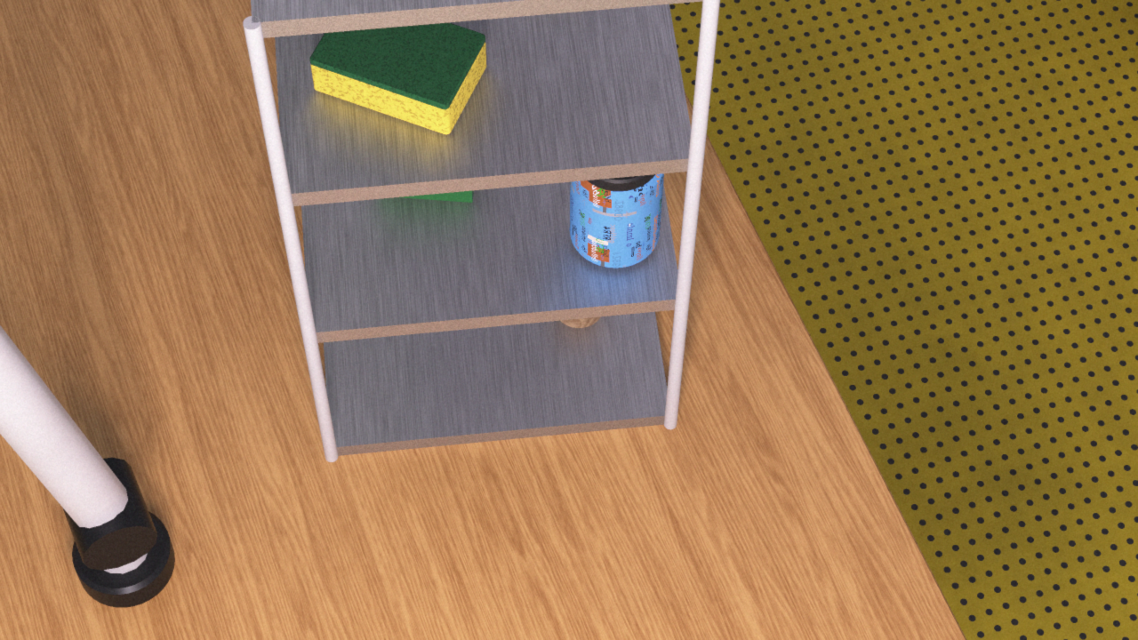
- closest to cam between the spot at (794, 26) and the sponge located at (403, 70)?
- I'd say the sponge located at (403, 70).
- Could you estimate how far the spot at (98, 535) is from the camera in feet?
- Approximately 5.8 ft.
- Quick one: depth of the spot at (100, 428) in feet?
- Roughly 6.4 ft from the viewpoint.
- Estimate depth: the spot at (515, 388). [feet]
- Somewhere near 6.5 ft.
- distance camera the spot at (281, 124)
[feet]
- Somewhere near 5.4 ft.
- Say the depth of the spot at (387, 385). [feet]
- Around 6.5 ft.
